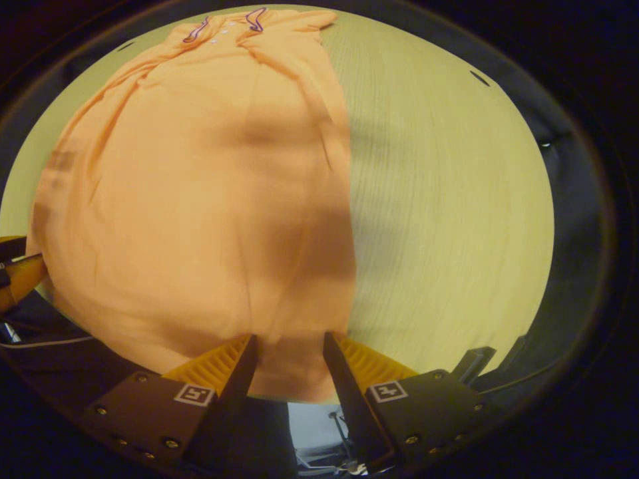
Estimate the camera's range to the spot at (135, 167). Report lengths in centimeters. 10 cm
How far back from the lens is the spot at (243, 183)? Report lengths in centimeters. 12 cm
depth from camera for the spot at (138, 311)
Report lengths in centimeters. 11 cm
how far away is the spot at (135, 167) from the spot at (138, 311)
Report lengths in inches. 5 in
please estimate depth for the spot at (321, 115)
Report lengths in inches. 5 in
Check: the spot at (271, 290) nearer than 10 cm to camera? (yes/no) no
